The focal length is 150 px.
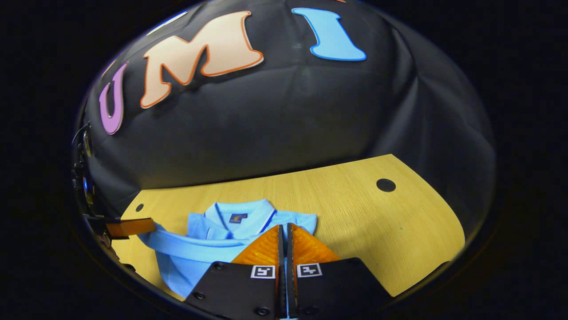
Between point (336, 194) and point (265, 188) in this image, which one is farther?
point (265, 188)

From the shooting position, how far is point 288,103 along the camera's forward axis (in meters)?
0.310

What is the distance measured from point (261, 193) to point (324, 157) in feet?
0.705

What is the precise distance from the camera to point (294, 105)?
0.314 meters

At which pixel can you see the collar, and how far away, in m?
[242,213], 0.288 m

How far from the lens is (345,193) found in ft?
1.000

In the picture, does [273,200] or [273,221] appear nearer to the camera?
[273,221]

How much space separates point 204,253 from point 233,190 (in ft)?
0.725

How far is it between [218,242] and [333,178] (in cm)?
32.5

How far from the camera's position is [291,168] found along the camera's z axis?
0.418m

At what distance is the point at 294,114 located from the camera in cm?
32.8

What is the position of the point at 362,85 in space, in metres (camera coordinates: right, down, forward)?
(0.221, -0.250, 0.295)

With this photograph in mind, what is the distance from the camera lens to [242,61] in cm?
23.3

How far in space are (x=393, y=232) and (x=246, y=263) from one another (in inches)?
10.36

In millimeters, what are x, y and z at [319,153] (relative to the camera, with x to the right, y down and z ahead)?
(101, -34, 400)

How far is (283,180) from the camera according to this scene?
390 mm

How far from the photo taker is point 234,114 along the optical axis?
305 millimetres

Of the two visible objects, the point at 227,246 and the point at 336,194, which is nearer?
the point at 227,246
